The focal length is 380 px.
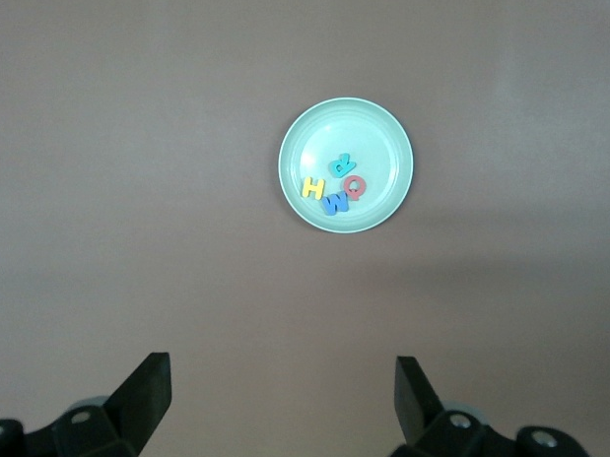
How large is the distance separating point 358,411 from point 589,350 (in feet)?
1.28

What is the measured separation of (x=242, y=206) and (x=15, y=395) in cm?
53.2

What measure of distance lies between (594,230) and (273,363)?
552 mm

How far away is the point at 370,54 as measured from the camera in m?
0.57

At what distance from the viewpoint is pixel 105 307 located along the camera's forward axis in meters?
0.64

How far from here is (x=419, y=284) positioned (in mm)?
609

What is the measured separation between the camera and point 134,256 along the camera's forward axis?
2.058ft

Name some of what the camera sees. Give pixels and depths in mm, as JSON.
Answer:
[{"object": "pale mint green plate", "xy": [346, 120], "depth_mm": 576}]

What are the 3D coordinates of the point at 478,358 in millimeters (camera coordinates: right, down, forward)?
(285, 213, 620)

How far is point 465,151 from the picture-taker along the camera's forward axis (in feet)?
1.90

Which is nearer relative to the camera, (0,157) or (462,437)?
(462,437)

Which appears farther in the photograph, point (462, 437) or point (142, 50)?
point (142, 50)

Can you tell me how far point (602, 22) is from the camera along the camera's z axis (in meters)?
0.55

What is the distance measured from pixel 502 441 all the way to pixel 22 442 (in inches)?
5.17

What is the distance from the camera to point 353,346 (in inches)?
24.71

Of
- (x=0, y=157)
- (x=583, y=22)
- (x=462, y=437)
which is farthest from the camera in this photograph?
(x=0, y=157)

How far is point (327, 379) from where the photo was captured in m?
0.64

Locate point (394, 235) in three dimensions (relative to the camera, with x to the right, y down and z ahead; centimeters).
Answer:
(14.1, 1.2, 60.1)
